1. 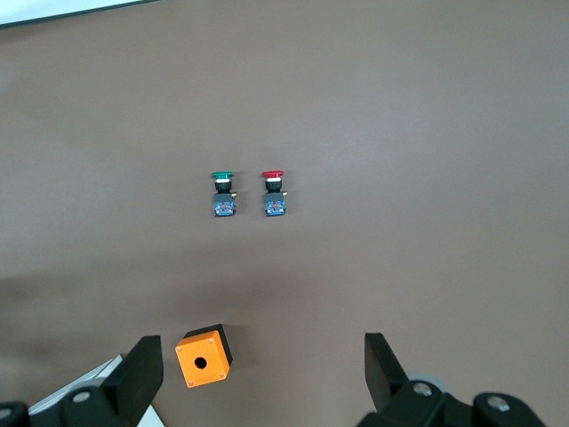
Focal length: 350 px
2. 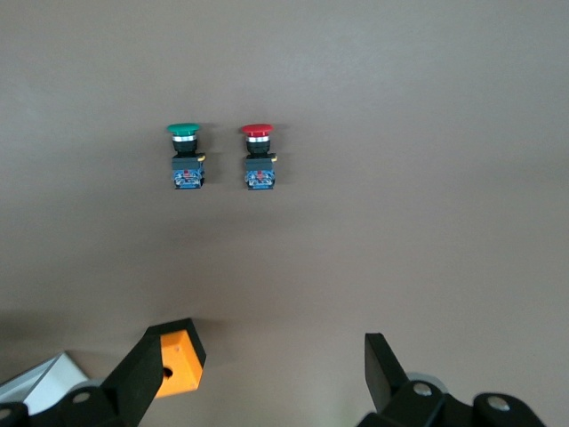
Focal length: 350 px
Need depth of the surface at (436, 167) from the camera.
0.455 metres
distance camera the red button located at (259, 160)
0.420 metres
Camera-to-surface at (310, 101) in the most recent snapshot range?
0.425 metres
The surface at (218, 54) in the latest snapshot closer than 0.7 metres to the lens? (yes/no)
yes
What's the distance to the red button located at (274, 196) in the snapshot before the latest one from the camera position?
0.600 metres
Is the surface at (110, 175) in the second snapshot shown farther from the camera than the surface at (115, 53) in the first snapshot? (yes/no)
no
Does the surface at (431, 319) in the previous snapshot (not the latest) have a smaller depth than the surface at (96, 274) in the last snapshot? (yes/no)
no
